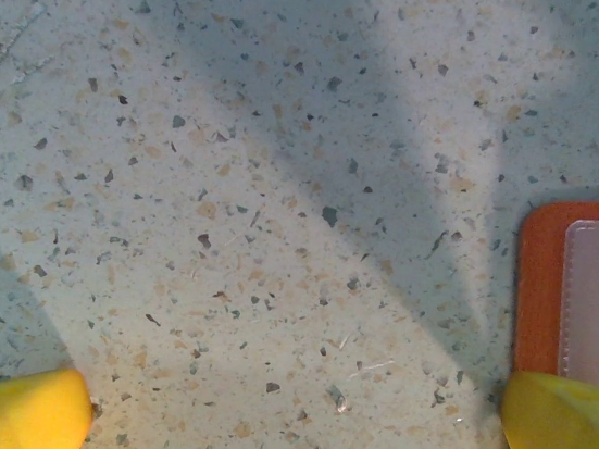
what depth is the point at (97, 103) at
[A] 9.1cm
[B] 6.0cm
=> A
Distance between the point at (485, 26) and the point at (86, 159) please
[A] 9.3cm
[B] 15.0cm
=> A
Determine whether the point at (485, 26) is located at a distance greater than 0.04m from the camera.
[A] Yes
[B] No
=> A
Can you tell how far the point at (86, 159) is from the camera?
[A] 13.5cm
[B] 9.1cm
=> B
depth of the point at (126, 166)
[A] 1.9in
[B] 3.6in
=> B
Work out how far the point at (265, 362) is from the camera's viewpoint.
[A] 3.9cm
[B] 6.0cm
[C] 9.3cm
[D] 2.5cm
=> C
